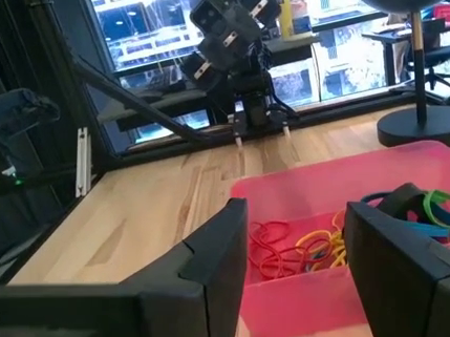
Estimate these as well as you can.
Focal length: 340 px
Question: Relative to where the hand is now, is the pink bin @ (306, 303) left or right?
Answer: Easy: right.

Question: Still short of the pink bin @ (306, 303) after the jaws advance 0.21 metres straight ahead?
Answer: nope

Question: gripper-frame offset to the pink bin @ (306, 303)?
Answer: You'd move 0.020 metres right, 0.144 metres down and 0.108 metres forward.

